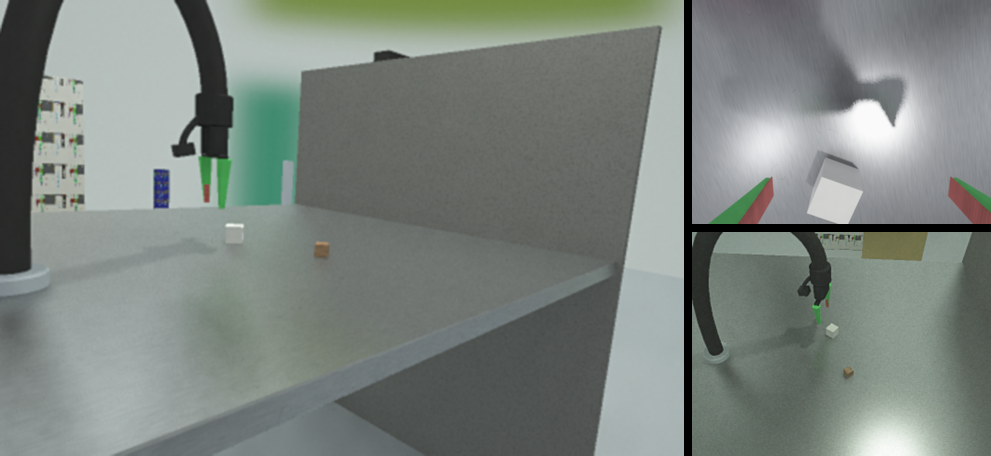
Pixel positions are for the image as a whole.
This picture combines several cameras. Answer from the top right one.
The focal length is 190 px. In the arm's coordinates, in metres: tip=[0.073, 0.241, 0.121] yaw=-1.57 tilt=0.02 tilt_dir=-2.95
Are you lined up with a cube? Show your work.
Cube: pixel (836, 192)
Going straight down, the gripper lands at: (852, 139)
Error right in the image ≈ -0.014 m
Error up in the image ≈ -0.031 m
Image right, in the arm's axes = (cos(yaw), sin(yaw)) = (cos(-1.57), sin(-1.57)) = (0.001, -1.000)
Image up, in the arm's axes = (-sin(yaw), cos(yaw)) = (1.000, 0.001)
Move = error right * image right + error up * image up = -0.014 * (0.001, -1.000) + (-0.031) * (1.000, 0.001) = (-0.031, 0.014) m
New position = tip + move = (0.073, 0.241) + (-0.031, 0.014) = (0.042, 0.255) m
Distance to move = sqrt((-0.031)^2 + 0.014^2) = 0.034 m
Lined up (within 0.02 m)? 0.034 >= 0.02, so no
